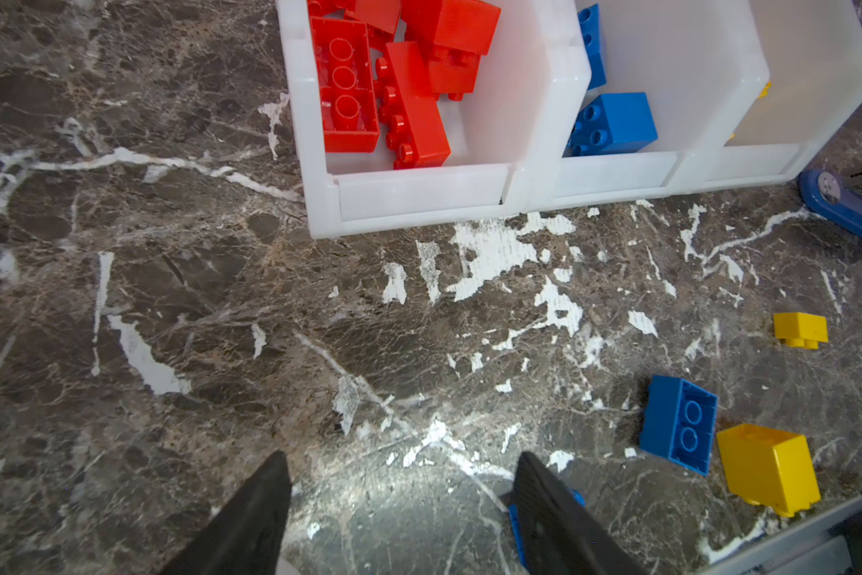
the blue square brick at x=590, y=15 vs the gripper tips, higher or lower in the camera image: higher
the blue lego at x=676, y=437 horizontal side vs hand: right
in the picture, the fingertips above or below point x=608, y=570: above
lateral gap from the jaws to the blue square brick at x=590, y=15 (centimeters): right: 12.9
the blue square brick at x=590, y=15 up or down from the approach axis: up
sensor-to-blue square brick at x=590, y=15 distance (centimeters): 21.4
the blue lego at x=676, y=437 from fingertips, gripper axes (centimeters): right: 17.5, then down: 8.3, then forward: 7.8
